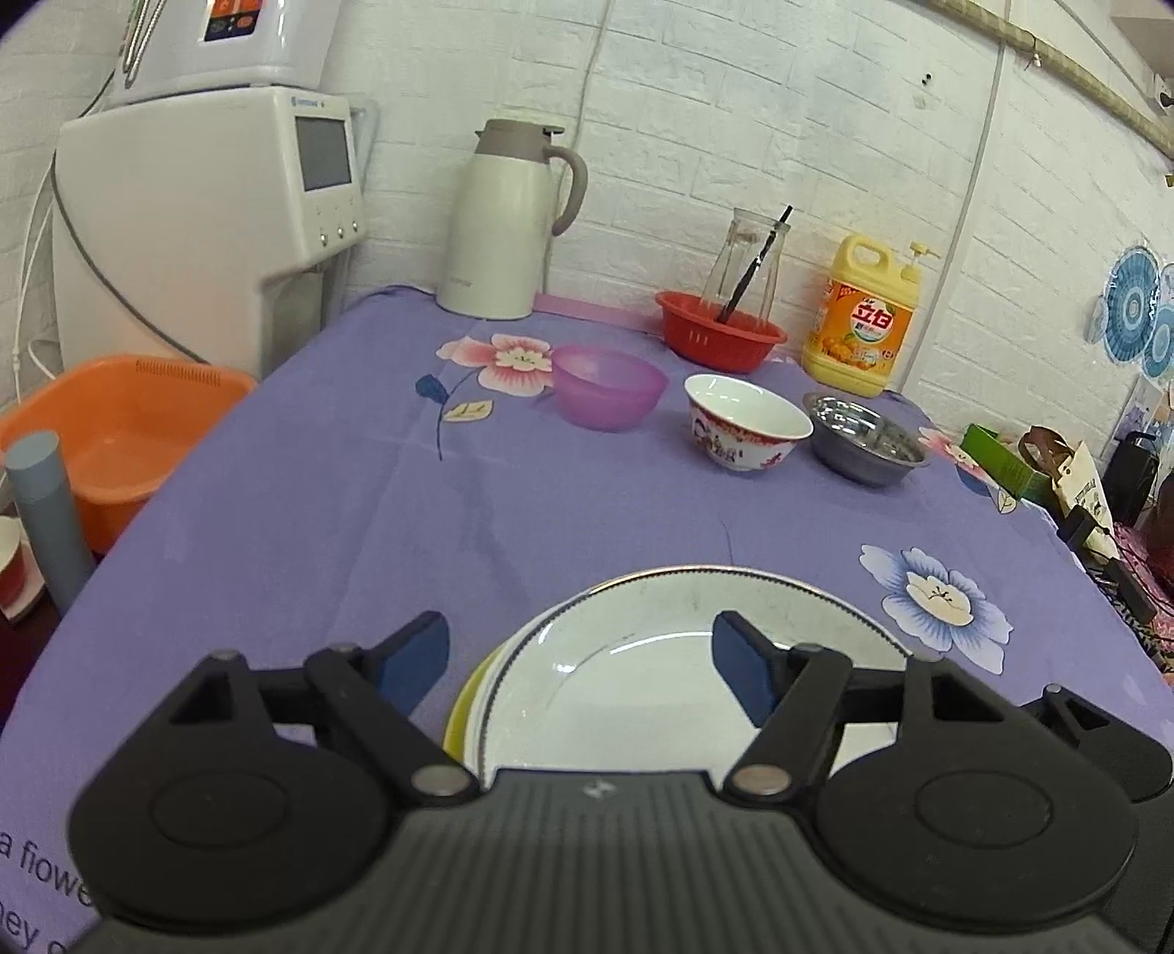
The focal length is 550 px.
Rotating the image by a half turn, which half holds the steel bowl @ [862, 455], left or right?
left
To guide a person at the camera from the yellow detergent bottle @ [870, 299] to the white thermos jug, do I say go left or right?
left
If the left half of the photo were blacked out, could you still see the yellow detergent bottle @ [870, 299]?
yes
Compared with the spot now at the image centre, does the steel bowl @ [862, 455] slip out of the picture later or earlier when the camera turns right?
later
